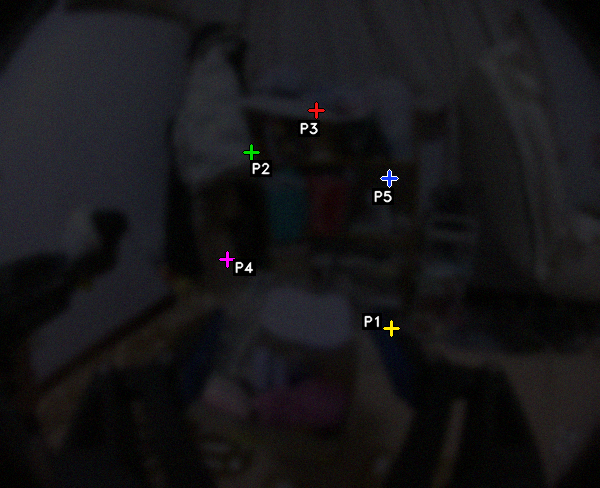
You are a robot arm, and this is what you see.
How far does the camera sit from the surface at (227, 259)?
1.144 meters.
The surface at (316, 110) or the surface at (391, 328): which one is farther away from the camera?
That would be the surface at (316, 110).
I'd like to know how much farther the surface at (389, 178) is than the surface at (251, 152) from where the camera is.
Approximately 0.240 meters.
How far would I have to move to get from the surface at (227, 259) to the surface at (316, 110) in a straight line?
Roughly 0.824 meters in a straight line.
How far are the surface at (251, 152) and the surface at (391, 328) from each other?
Roughly 0.839 meters.
